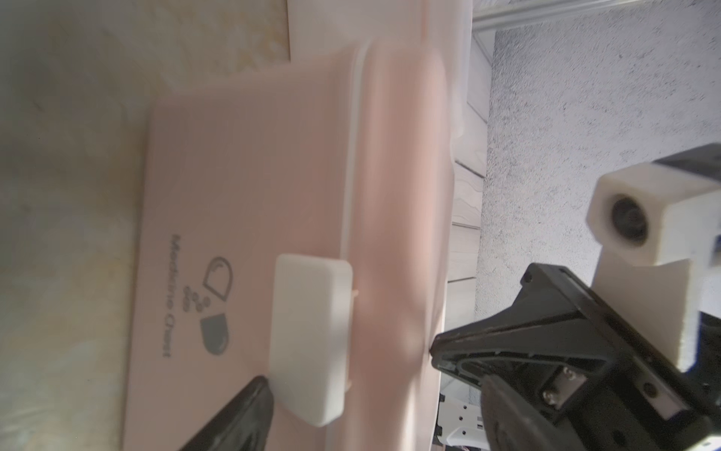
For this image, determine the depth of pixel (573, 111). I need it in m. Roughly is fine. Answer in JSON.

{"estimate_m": 0.57}

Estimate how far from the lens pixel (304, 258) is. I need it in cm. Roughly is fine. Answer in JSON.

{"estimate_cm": 8}

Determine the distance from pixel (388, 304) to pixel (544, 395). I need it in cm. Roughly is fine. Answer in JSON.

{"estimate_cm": 11}

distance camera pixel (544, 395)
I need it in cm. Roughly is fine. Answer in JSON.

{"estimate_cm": 13}

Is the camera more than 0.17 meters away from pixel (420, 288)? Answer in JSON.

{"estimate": false}

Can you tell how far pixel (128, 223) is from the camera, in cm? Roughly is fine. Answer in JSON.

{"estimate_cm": 13}

